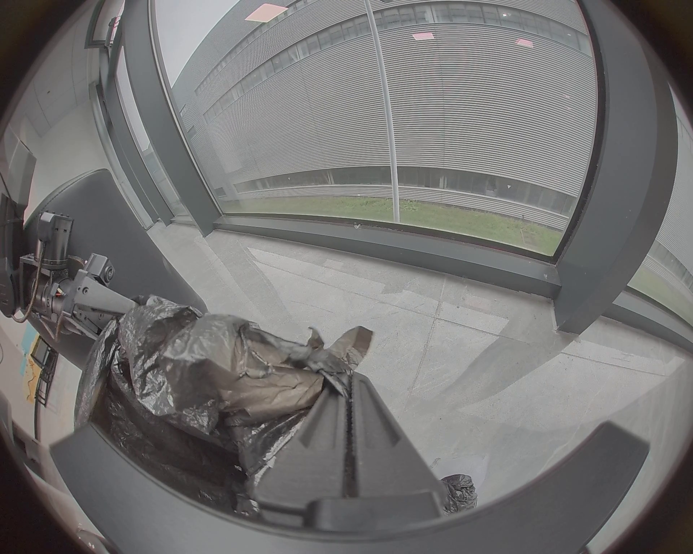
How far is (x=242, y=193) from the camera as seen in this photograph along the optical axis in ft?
2.31

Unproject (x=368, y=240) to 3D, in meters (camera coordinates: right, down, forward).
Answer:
(0.054, -0.094, 0.458)

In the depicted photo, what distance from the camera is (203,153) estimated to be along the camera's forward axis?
2.062ft

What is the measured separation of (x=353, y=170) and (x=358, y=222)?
5.67 inches

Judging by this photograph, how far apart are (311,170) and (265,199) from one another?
288 millimetres

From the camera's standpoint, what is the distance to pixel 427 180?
0.35 m

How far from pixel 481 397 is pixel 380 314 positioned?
22.9cm

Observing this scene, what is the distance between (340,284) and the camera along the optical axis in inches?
17.25

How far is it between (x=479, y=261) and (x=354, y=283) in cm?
27.6

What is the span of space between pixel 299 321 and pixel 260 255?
0.34m

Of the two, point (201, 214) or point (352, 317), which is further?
point (201, 214)

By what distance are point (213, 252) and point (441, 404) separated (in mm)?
933

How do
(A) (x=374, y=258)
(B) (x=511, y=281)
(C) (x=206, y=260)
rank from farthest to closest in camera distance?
(C) (x=206, y=260) > (A) (x=374, y=258) > (B) (x=511, y=281)

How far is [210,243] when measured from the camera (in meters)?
0.80

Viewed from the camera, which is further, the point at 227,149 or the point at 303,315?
the point at 227,149

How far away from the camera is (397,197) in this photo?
0.42 m

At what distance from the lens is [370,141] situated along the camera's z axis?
0.35 m

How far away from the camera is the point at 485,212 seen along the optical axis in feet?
1.08

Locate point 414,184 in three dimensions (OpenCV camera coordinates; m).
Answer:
(0.150, -0.208, 0.375)

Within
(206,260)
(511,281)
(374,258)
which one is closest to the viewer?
(511,281)

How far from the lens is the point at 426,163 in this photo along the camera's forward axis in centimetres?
32.7

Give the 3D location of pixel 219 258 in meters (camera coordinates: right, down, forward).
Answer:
(-0.515, -0.081, 0.664)

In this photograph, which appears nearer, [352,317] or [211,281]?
[352,317]
